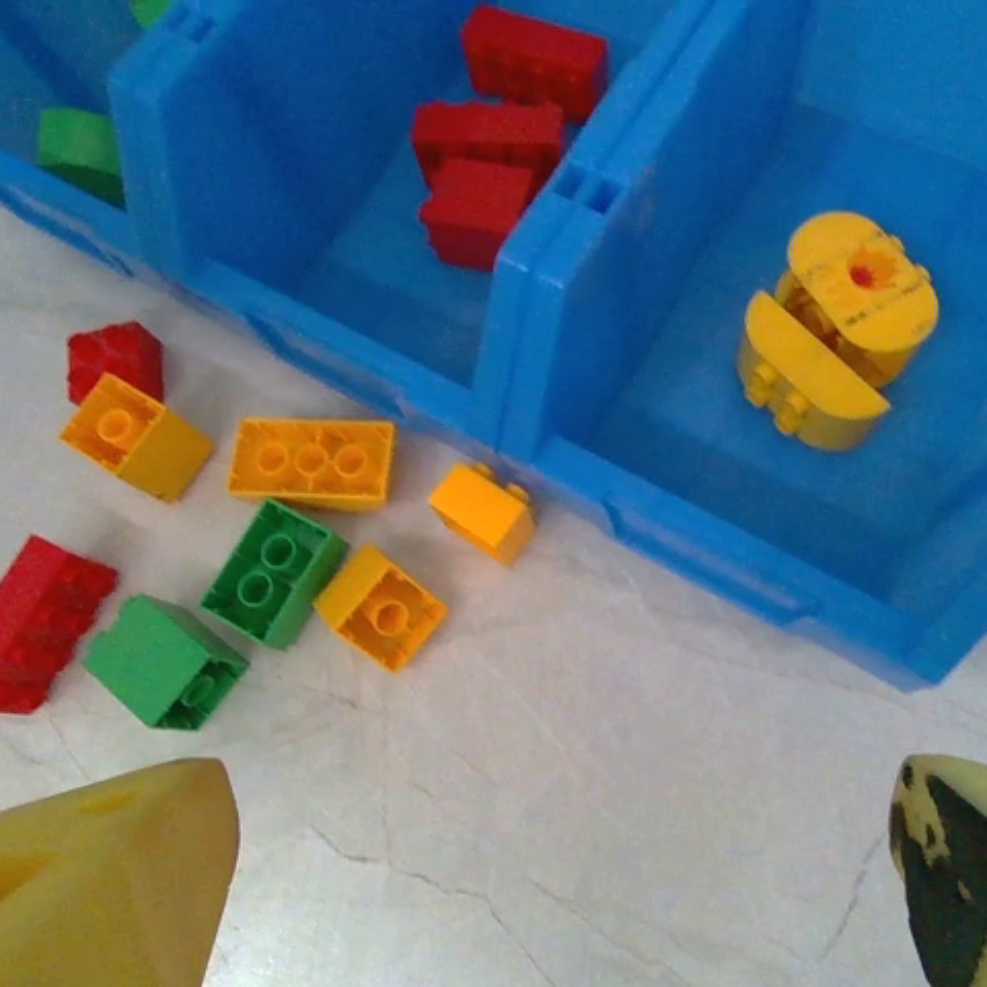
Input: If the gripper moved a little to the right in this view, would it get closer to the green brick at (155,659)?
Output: No
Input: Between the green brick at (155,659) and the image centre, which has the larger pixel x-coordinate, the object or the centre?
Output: The centre
